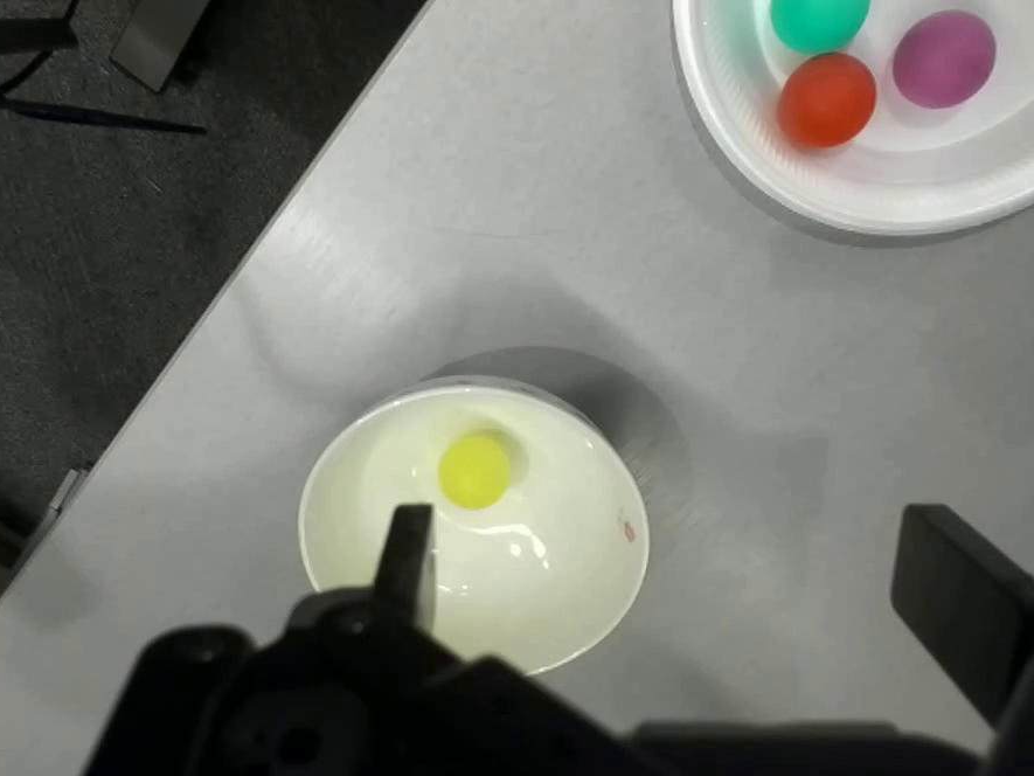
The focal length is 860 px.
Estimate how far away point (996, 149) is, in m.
0.39
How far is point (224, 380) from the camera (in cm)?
48.0
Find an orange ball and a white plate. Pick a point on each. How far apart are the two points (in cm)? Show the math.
Orange ball: pixel (826, 103), depth ~ 36.8 cm
White plate: pixel (941, 171), depth ~ 39.7 cm
Offset across the image ~ 6.8 cm
Depth offset = 39.7 - 36.8 = 2.9 cm
Total distance = sqrt(offset across the image**2 + depth offset**2) = sqrt(6.8**2 + 2.9**2) = 7.4 cm
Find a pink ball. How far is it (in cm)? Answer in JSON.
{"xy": [945, 50], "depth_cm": 35.0}
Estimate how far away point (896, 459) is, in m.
0.48
